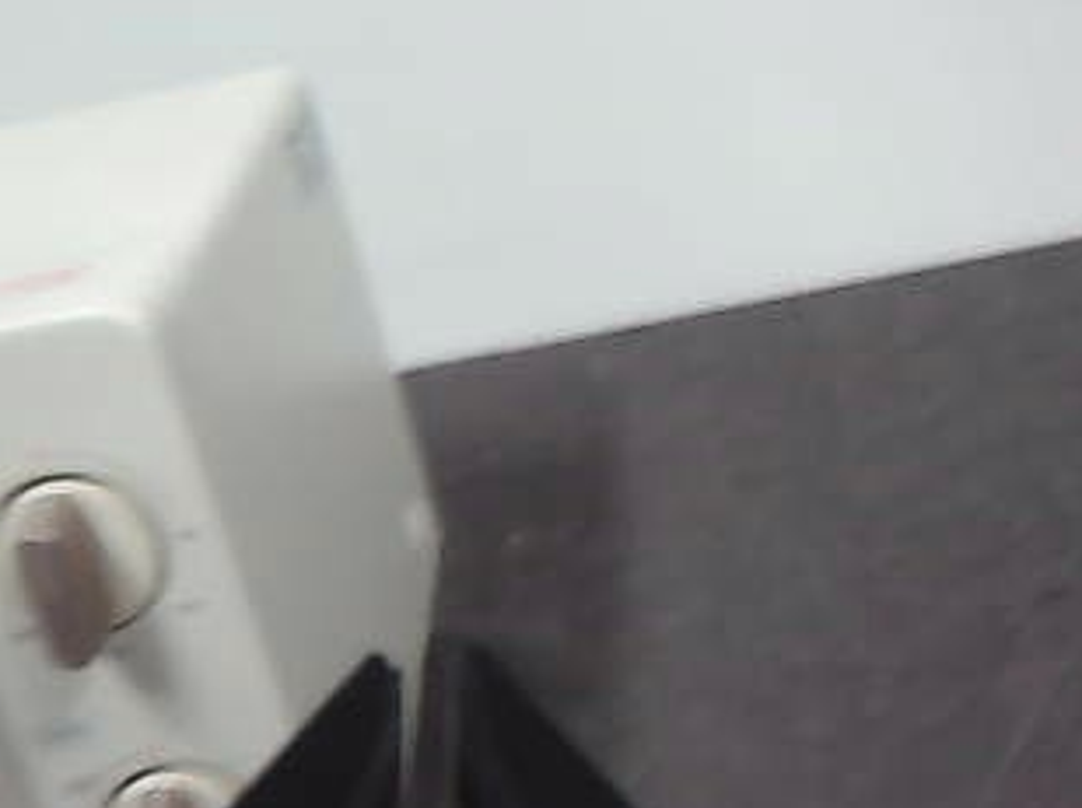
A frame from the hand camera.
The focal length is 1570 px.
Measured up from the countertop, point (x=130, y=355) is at 0.194 metres.
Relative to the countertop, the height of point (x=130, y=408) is 0.184 metres.
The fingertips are 0.226 metres off the countertop.
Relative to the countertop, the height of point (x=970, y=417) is 0.000 metres.
